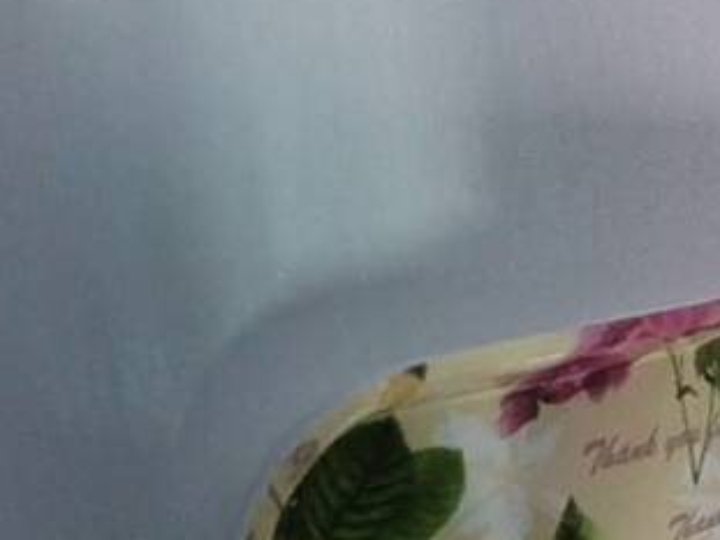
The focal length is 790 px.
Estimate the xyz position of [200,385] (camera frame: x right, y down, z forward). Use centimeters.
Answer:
(-1.8, 1.3, 8.9)

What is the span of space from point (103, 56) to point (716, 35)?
0.330ft

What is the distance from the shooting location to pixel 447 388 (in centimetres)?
9.9

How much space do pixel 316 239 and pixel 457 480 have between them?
0.037 m

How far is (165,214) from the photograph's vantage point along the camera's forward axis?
3.37 inches

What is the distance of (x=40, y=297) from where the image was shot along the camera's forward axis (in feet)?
0.263

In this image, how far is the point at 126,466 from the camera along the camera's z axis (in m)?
0.085

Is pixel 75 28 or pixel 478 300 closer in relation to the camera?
pixel 75 28

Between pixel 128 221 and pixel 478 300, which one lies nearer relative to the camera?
pixel 128 221

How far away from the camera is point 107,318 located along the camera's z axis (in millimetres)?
83

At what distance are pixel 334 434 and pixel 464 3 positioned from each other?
0.058 meters

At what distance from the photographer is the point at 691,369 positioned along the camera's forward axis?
119 mm

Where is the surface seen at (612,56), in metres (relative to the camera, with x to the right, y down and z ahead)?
(0.038, -0.032, 0.113)

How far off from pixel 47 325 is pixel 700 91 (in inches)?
4.18

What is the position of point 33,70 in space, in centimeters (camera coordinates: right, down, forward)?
(-3.5, -2.2, 7.8)

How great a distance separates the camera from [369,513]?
0.095 meters

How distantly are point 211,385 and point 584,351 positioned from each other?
0.053 metres

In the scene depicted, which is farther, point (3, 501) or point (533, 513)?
point (533, 513)

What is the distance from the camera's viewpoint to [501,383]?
0.102m

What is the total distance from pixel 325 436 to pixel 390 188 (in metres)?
0.031

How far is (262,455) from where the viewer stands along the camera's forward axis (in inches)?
3.58
